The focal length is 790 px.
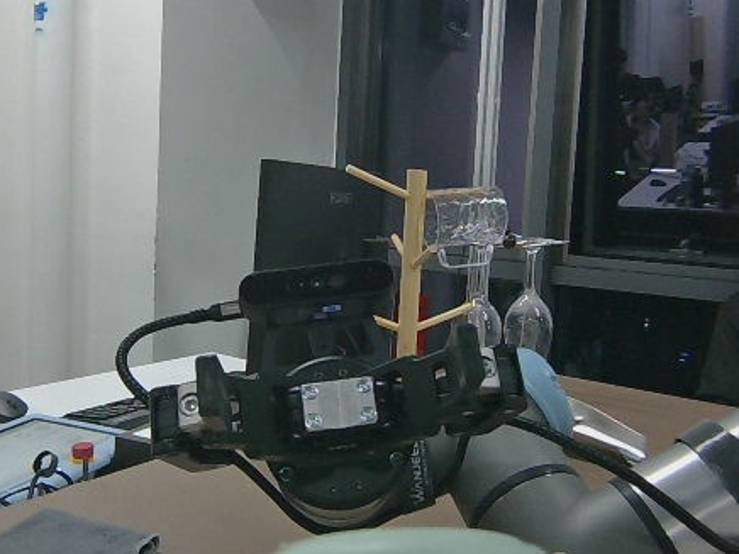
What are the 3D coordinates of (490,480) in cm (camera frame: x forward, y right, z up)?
(48.6, 7.4, -12.4)

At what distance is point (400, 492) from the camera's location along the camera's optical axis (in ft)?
1.485

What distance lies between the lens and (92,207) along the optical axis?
2553mm

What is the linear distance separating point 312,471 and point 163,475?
0.483 metres

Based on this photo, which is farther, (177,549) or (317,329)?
(177,549)

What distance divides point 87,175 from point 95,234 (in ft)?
0.642

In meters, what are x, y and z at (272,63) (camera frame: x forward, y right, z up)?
(2.803, -0.349, 0.764)

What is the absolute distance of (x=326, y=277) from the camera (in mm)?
430

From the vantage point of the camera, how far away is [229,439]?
35.9 centimetres

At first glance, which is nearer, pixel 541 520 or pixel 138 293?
pixel 541 520

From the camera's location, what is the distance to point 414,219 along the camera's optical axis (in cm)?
99.3

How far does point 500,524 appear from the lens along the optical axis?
465 mm

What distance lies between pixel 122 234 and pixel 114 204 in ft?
0.338

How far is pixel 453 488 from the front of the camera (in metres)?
0.512

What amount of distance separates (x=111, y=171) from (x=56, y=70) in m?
0.360

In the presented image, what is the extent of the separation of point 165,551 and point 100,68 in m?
2.133

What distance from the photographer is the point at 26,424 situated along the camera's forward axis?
122.1 cm

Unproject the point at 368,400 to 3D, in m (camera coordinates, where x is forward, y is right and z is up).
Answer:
(0.367, 0.000, -0.058)

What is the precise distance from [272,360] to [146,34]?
2198 mm

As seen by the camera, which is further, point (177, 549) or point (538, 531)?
point (177, 549)

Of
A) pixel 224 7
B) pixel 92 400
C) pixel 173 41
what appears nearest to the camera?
pixel 92 400

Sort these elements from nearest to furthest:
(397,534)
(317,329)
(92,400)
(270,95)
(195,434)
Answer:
(397,534) → (195,434) → (317,329) → (92,400) → (270,95)

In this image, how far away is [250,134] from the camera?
2760mm
